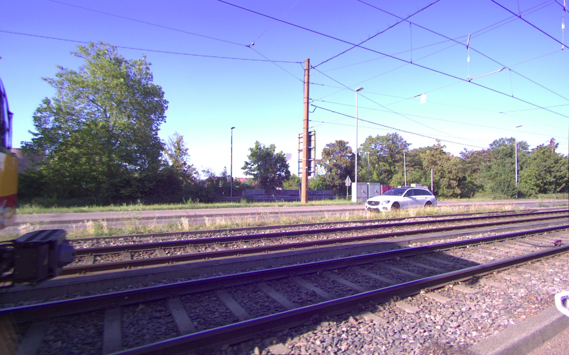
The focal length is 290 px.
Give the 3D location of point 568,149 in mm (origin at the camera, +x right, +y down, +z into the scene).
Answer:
(54597, -5673, 56471)

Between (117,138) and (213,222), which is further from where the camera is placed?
(117,138)

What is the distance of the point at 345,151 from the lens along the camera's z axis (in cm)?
5121

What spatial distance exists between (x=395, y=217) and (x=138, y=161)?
896 inches

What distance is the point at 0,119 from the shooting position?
10.2 feet

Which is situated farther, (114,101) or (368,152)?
(368,152)

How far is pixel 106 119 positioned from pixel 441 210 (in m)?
26.4

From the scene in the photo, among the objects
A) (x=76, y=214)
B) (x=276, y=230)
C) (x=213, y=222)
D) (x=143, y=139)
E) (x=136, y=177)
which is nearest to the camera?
(x=276, y=230)

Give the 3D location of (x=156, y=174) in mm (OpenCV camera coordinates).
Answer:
(-13124, -499, 29435)

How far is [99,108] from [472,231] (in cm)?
3112

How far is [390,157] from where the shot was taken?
6268 cm

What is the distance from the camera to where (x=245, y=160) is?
39071 millimetres

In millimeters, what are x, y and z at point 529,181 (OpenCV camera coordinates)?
(32913, 186, 39607)

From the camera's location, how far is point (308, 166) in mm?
23162

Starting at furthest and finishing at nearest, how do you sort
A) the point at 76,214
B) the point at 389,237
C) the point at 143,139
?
1. the point at 143,139
2. the point at 76,214
3. the point at 389,237

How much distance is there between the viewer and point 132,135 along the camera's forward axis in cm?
2603

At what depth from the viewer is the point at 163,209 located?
14.5m

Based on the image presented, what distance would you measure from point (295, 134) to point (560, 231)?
1752cm

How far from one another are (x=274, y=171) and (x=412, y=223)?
2800 cm

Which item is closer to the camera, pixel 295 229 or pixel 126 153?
pixel 295 229

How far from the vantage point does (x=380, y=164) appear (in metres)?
69.6

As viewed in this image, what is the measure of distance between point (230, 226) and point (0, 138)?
240 inches

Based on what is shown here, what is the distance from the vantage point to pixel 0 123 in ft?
10.1
